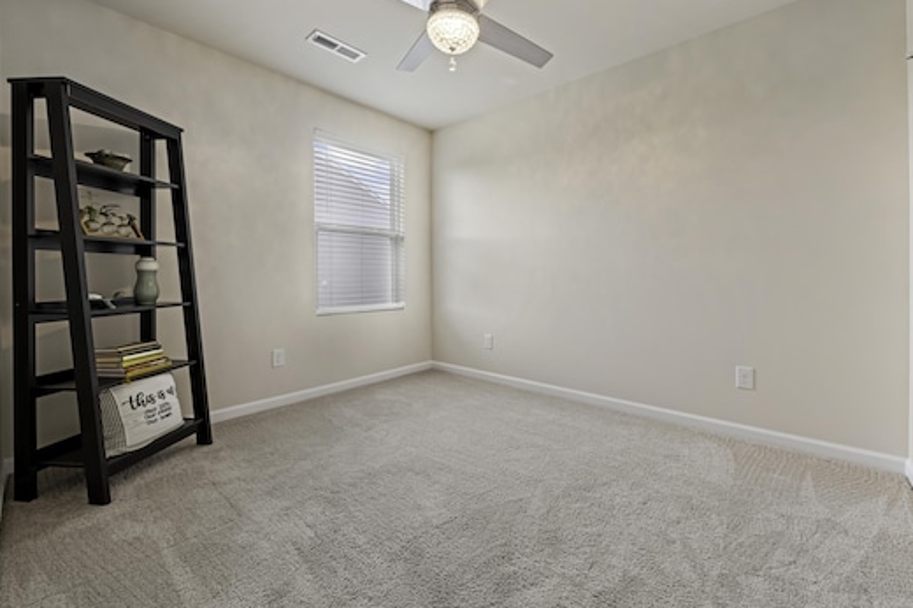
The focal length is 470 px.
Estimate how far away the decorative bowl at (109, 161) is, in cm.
230.7
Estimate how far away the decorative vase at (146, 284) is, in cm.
246.3
